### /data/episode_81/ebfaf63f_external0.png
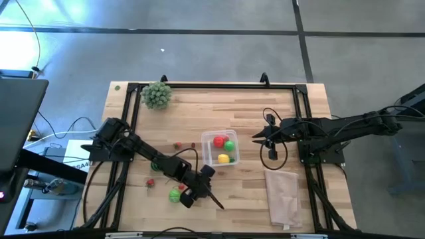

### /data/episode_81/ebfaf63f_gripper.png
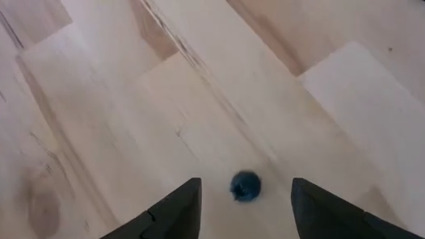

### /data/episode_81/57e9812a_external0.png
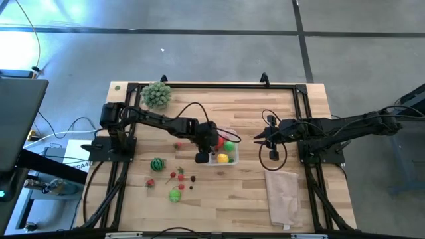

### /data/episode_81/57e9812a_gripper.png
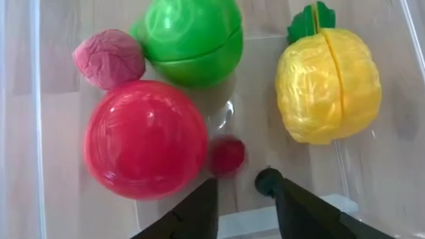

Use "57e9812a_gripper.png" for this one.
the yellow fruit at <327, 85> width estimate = 5 cm
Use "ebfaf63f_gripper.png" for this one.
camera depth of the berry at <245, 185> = 13 cm
